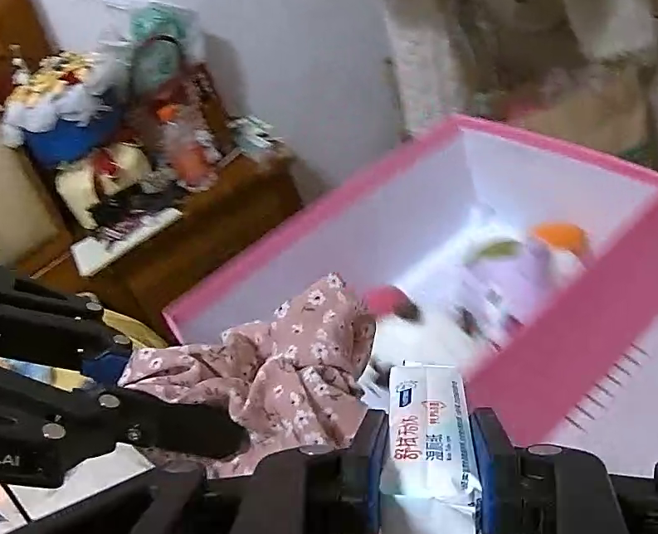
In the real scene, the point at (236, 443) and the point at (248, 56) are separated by 1.379m, point to point.
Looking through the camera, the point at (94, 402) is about 0.183m away.
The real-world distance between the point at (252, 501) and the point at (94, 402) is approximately 0.121m.
